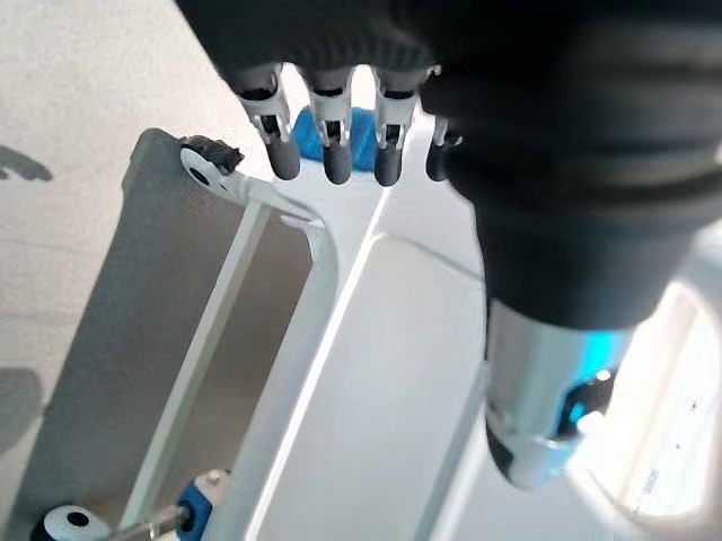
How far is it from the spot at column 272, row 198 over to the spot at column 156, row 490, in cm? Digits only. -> 49.2
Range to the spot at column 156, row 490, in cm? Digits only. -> 56.4
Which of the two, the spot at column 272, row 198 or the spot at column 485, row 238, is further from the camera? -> spot at column 272, row 198
